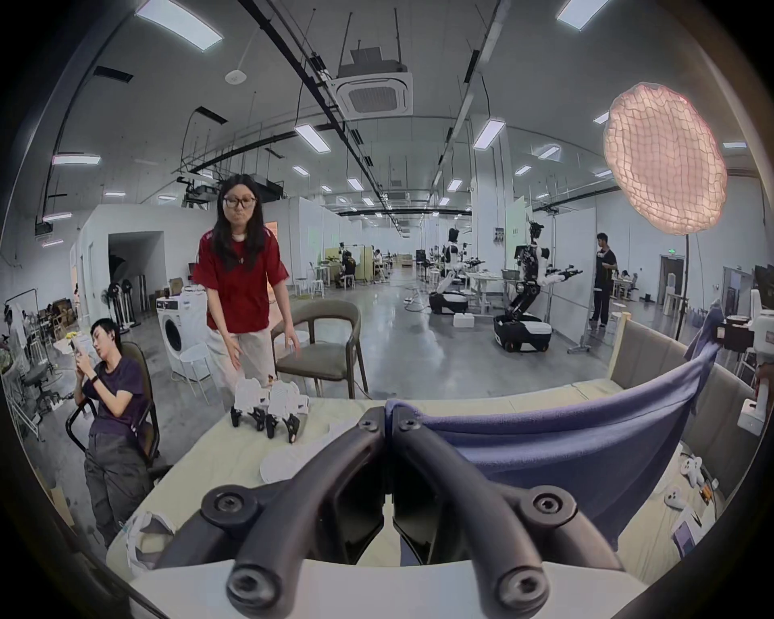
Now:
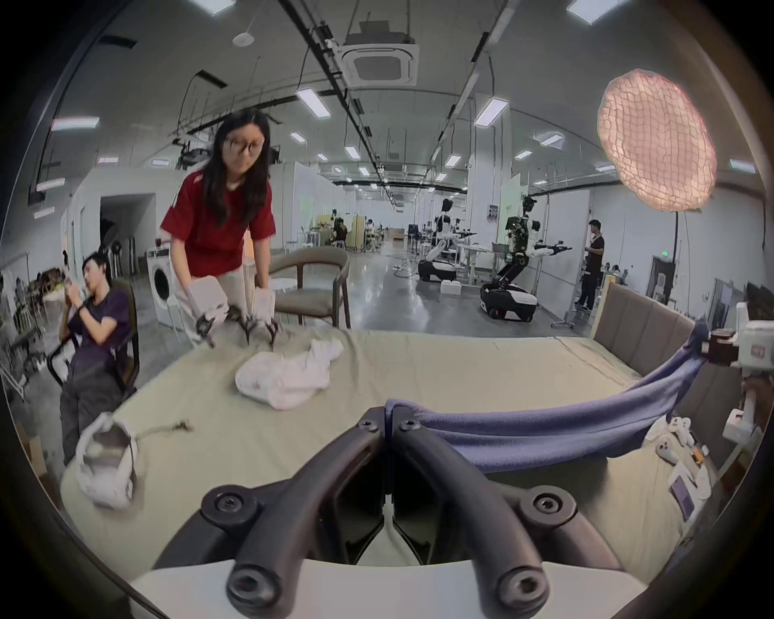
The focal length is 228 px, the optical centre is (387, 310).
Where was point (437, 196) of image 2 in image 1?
[442, 220]
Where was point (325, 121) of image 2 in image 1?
[325, 155]
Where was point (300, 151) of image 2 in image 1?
[304, 183]
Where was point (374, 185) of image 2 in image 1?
[378, 214]
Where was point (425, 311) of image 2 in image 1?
[439, 349]
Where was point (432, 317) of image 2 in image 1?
[446, 356]
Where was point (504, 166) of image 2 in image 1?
[506, 186]
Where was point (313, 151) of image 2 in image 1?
[316, 183]
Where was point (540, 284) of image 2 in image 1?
[553, 308]
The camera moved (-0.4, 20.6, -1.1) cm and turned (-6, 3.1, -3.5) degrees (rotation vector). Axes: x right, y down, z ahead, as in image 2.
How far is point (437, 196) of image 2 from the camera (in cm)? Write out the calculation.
Same point in image 1: (442, 220)
Lens distortion: too large to triangulate
Depth by eye: about 681.9 cm
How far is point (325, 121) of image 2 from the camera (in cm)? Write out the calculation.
Same point in image 1: (325, 155)
Lens distortion: too large to triangulate
Depth by eye: about 512.1 cm
